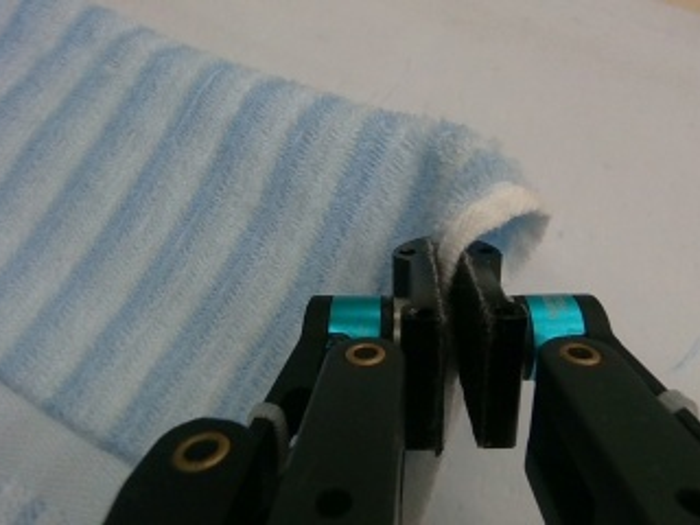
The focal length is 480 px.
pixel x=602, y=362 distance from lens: 6.3cm
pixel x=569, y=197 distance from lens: 15.5cm
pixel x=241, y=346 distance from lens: 13.1cm
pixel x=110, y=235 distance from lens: 15.4cm
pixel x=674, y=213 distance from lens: 15.0cm
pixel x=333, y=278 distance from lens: 11.2cm
